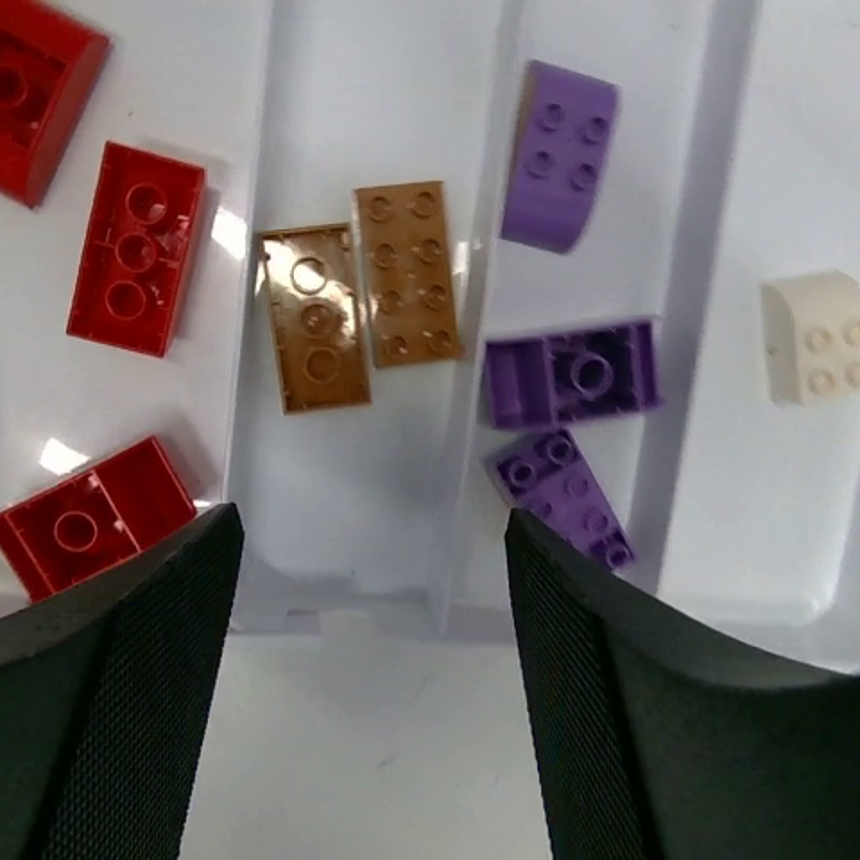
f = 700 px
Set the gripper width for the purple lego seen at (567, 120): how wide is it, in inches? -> 1.2 inches
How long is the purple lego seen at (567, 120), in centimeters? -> 5.7 centimeters
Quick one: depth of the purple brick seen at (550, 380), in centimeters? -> 22.4 centimeters
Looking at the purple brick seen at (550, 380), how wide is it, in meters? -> 0.028 meters
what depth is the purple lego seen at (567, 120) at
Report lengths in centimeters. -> 23.2 centimeters
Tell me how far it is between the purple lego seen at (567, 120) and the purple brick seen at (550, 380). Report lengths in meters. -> 0.088 meters
